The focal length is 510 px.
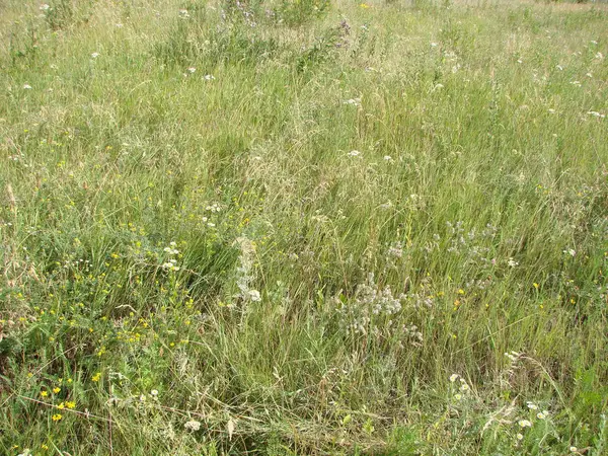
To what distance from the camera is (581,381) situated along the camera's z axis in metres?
2.11

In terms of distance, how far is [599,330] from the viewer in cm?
239

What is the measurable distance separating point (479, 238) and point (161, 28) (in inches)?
172

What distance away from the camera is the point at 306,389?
6.87ft

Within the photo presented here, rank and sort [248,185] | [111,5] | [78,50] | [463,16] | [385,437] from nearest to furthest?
[385,437]
[248,185]
[78,50]
[111,5]
[463,16]

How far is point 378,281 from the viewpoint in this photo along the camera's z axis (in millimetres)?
2602

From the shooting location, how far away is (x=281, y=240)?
2.76m

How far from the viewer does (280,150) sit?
3.44 m

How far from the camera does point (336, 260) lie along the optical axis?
8.81 feet

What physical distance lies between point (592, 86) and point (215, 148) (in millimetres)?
4319

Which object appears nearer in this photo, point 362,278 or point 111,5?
point 362,278

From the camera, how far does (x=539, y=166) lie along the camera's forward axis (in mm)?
3533

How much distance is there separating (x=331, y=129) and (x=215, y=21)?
299 cm

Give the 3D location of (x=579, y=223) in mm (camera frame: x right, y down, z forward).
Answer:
(1678, -28, 3100)

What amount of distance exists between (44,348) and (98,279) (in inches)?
14.4

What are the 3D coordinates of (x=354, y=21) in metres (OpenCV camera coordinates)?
(0.69, -2.85, 7.02)

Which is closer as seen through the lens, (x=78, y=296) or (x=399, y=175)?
(x=78, y=296)

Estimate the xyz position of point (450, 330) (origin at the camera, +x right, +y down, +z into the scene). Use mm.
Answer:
(676, 475, 2348)

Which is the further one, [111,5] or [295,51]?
[111,5]

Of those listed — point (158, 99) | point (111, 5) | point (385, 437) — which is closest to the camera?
point (385, 437)

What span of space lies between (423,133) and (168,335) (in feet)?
8.50

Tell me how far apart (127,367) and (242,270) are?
24.4 inches

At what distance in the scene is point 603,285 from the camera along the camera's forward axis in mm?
2617
